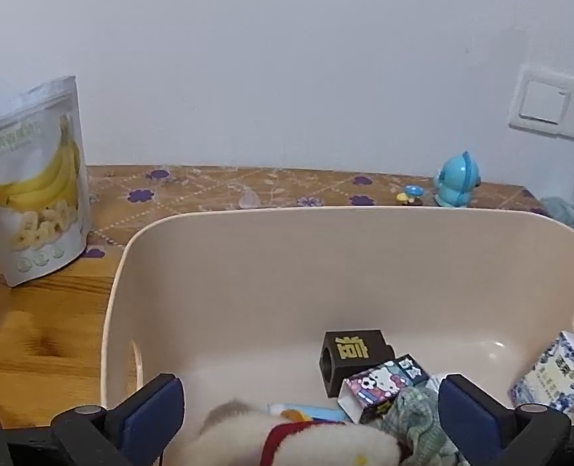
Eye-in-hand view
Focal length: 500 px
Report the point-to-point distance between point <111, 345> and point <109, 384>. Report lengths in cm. Taking depth into account, point <111, 345> and point <109, 384> are 2.4 centimetres apart.
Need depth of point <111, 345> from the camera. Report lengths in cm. Point <111, 345> has a depth from the camera of 19.1 centimetres.
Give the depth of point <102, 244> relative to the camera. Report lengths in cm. The picture puts point <102, 244> at a depth of 44.9 centimetres.
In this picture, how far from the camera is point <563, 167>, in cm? The picture puts point <563, 167> at a depth of 66.5 centimetres.
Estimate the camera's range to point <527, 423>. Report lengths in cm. Seen from the camera, point <527, 423> lies at a depth of 9.4 centimetres.
